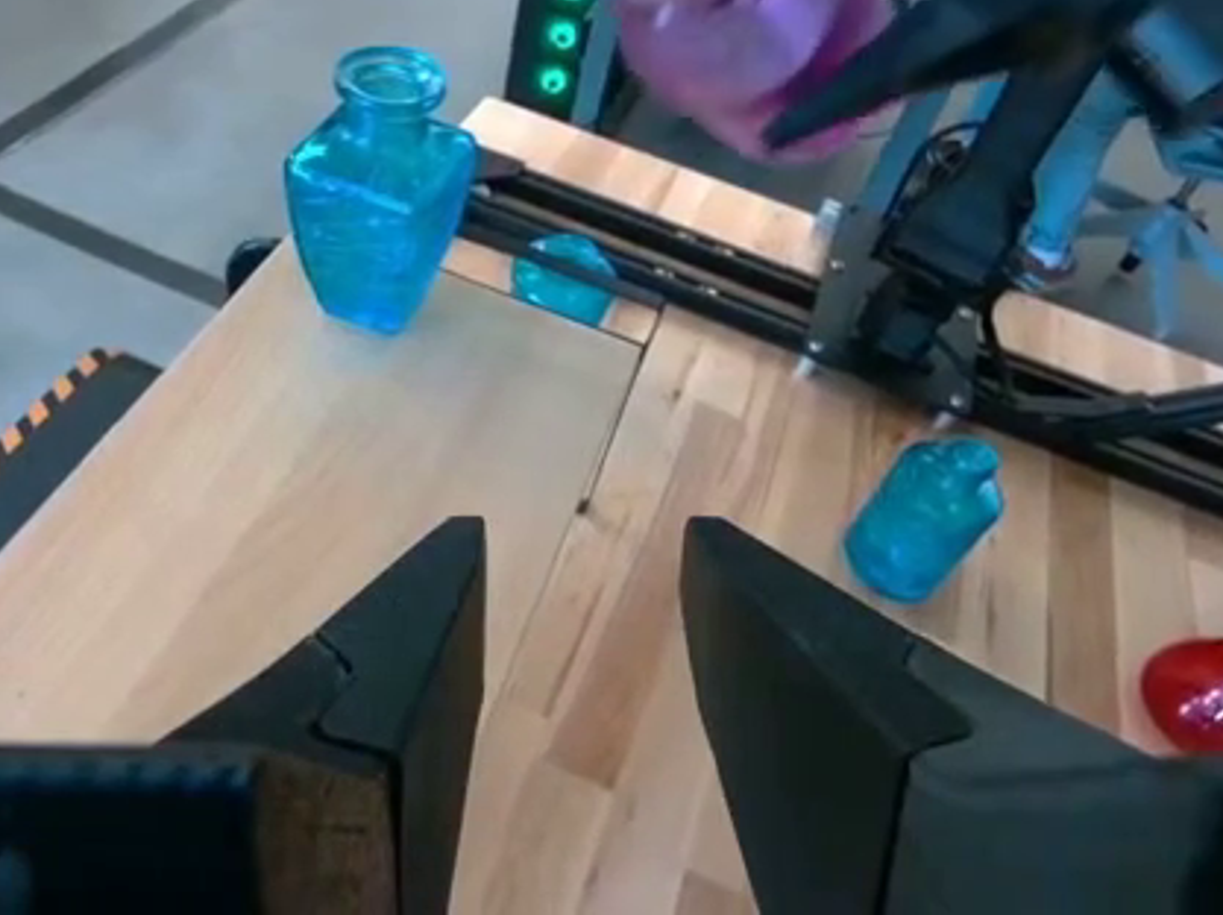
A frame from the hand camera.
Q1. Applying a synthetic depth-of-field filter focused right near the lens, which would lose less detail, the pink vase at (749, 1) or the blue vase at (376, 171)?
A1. the pink vase

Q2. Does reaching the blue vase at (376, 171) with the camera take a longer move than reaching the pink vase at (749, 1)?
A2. yes

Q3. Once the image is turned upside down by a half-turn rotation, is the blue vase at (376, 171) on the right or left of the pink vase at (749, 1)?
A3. right

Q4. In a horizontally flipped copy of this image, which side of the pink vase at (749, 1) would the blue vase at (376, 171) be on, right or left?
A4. right

